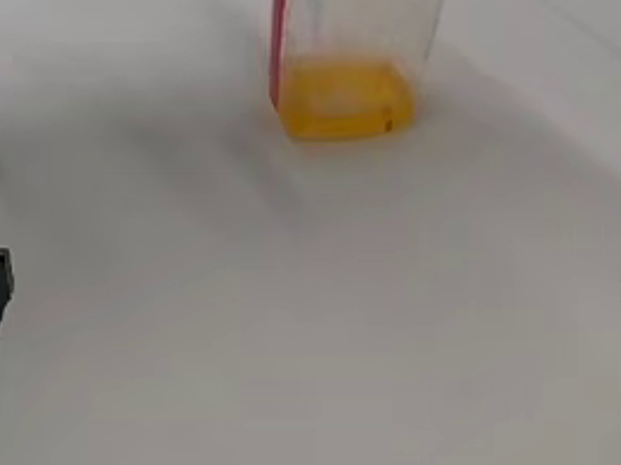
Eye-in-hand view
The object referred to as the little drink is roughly 52 millimetres long.
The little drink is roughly 32 millimetres across.
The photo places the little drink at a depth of 350 millimetres.
